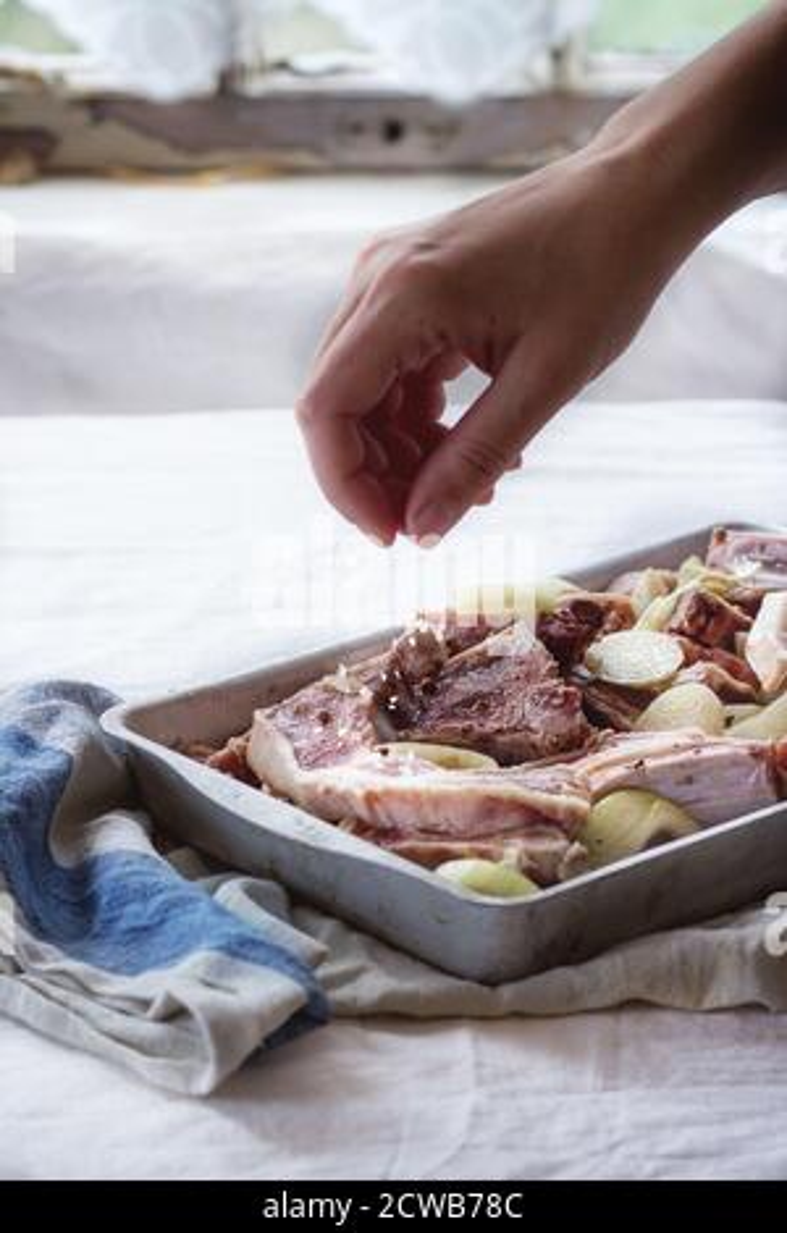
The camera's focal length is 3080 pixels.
- Along the viewing direction, how far away is the sliced onion @ [633, 825]?
(1) 1.36 m
(2) 2.59 m
(3) 0.71 m
(4) 0.37 m
- (1)
- hey which is further back, the point at [331, 389] or the point at [166, 512]
(1) the point at [331, 389]
(2) the point at [166, 512]
- (2)
- Find the depth of the raw lamb chop @ [428, 798].
(1) 1.34 m
(2) 0.75 m
- (1)
- The raw lamb chop @ [428, 798] to the sliced onion @ [633, 825], how far?
(1) 0.89 m
(2) 0.20 m
(3) 0.09 m
(4) 0.42 m
- (3)
- Judge whether the point at [360, 350] lies more than 1.1 m away from the camera.
(1) No
(2) Yes
- (2)
- is the point at [208, 979] further away than 0.6 m from cam
(1) Yes
(2) No
- (1)
- What distance separates the point at [360, 350] from the point at [208, 979]?
(1) 0.48 m
(2) 0.21 m
(3) 0.72 m
(4) 0.32 m
- (4)
